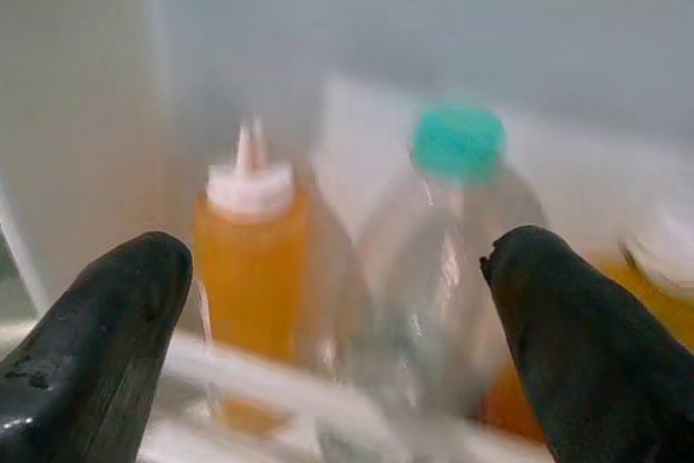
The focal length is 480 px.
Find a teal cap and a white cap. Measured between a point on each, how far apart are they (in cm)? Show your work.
Teal cap: at (458, 142), depth ≈ 14.8 cm
White cap: at (252, 191), depth ≈ 18.7 cm
Difference in the image plane ≈ 6.9 cm
Depth difference = 18.7 − 14.8 = 3.9 cm
Straight-line distance = √(difference in the image plane² + depth difference²) = √(6.9² + 3.9²) = 7.9 cm
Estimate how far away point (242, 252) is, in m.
0.20
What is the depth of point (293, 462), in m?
0.24
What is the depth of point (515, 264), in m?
0.09
